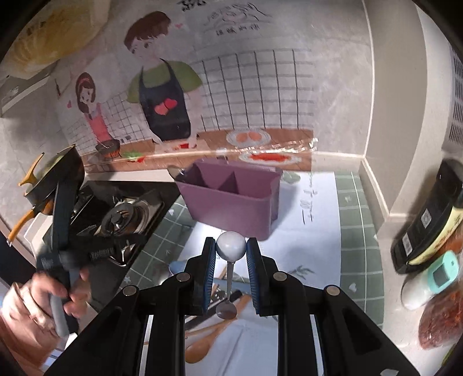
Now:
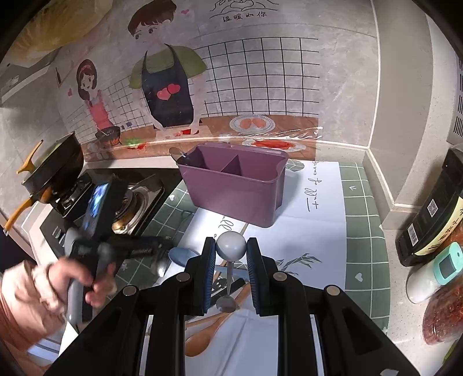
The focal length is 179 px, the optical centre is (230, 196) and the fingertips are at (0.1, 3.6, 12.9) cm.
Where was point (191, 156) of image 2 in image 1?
[189, 174]
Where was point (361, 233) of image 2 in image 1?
[356, 244]
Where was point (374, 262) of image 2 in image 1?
[368, 272]
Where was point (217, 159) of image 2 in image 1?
[214, 176]
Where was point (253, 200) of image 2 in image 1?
[249, 215]
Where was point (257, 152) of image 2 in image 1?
[252, 169]
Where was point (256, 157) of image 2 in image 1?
[251, 174]
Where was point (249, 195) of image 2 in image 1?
[245, 210]
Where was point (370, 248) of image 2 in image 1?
[365, 258]
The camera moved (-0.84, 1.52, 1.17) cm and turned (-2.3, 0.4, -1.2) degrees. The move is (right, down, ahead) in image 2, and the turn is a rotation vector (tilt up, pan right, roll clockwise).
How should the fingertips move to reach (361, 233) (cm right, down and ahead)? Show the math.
Same point in image 1: (356, 244)
Lens distortion: too large to triangulate
Depth by eye ≈ 25.0 cm
Right of the camera ≈ 23.3 cm
Down from the camera ≈ 6.6 cm
Offset = (right, down, depth) - fingertips = (23.3, 6.6, 25.0) - (0.1, 3.6, 12.9) = (23.2, 3.0, 12.1) cm
Is that point where the fingertips would close? no
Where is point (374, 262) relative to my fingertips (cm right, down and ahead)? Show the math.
Same point in image 1: (368, 272)
Lens distortion: too large to triangulate
Depth by eye ≈ 20.7 cm
Right of the camera ≈ 23.5 cm
Down from the camera ≈ 10.8 cm
Offset = (right, down, depth) - fingertips = (23.5, 10.8, 20.7) - (0.1, 3.6, 12.9) = (23.4, 7.2, 7.8) cm
Is that point where the fingertips would close? no
